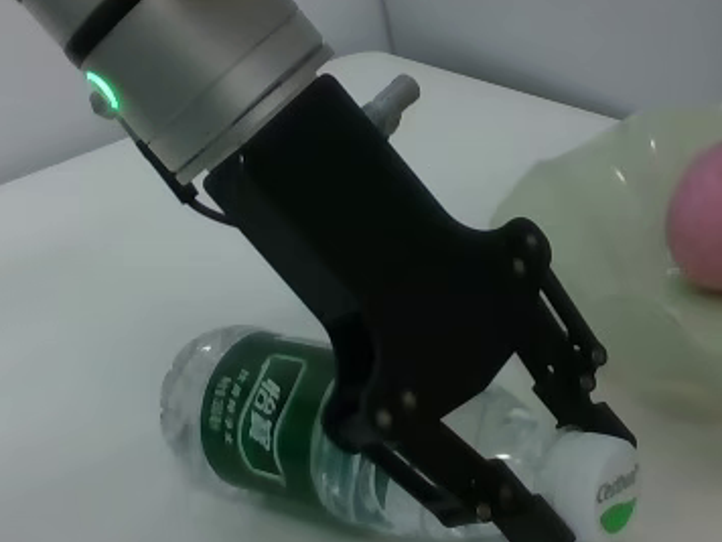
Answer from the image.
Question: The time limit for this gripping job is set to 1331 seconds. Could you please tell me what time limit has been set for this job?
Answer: The time limit is set to 1331 seconds.

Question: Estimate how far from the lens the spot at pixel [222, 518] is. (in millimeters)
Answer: 462

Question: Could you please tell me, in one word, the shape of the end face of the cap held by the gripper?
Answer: Round

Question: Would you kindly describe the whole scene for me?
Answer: A black two-fingered gripper on a silver robot arm is positioned over a clear plastic bottle with a green label, which lies on its side on a white surface. The fingers are around the bottle's white cap. To the right is a pale green, glossy dish-like object with a round pink item in it, and plain pale walls are in the background.

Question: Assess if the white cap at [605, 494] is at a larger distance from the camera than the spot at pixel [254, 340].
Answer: No.

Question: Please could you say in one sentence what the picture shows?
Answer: The picture shows a robot gripper with its fingers around the white cap of a clear bottle lying on a white table, beside a pale green dish-like object holding something pink.

